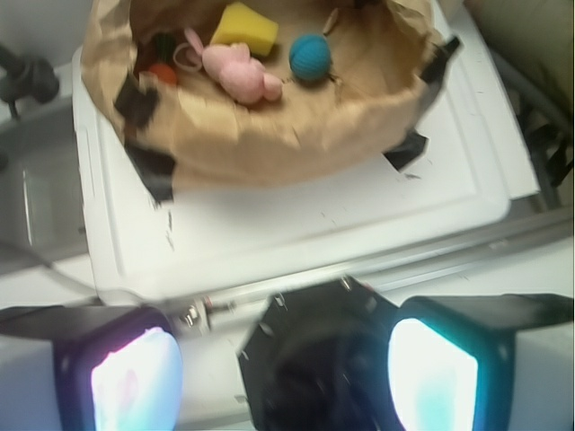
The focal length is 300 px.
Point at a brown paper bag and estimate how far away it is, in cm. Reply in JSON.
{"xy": [326, 126], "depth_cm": 15.8}
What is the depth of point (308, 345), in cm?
18.5
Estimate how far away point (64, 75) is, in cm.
32.6
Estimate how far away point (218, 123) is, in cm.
16.6
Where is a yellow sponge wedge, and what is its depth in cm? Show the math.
Location: (243, 24)
Edge pixels: (220, 20), (272, 44)
Size in pixels = √((272 - 220)² + (44 - 20)²) = 57 px
Actual size ≈ 5.1 cm
Distance = focal length · actual size / size in pixels = 300 · 5.1 / 57 = 26.8 cm
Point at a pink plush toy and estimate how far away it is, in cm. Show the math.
Location: (230, 65)
Edge pixels: (187, 40), (280, 96)
Size in pixels = √((280 - 187)² + (96 - 40)²) = 109 px
Actual size ≈ 10.0 cm
Distance = focal length · actual size / size in pixels = 300 · 10.0 / 109 = 27.5 cm
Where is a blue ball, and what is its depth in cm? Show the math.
Location: (310, 56)
Edge pixels: (310, 34), (310, 80)
Size in pixels = 80 - 34 = 46 px
Actual size ≈ 4.0 cm
Distance = focal length · actual size / size in pixels = 300 · 4.0 / 46 = 26.1 cm
